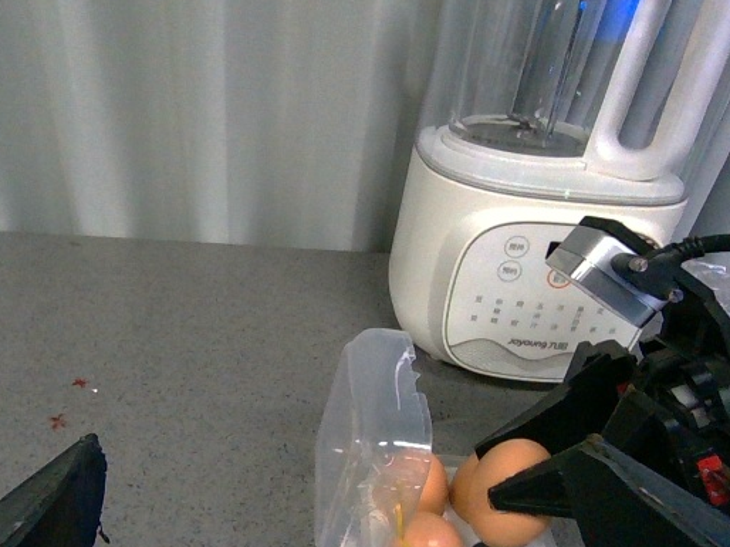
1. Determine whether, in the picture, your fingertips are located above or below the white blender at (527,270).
The fingertips appear below the white blender at (527,270) in the picture.
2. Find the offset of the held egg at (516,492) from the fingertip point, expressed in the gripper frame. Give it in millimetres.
Should be 103 mm right, 132 mm down and 121 mm forward.
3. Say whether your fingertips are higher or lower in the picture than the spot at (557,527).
The fingertips are higher in the picture.
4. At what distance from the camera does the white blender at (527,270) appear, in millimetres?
Roughly 413 mm.
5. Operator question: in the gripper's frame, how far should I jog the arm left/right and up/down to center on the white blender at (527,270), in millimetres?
In gripper coordinates, pointing the fingers straight at the white blender at (527,270) calls for a shift of 169 mm right and 95 mm down.
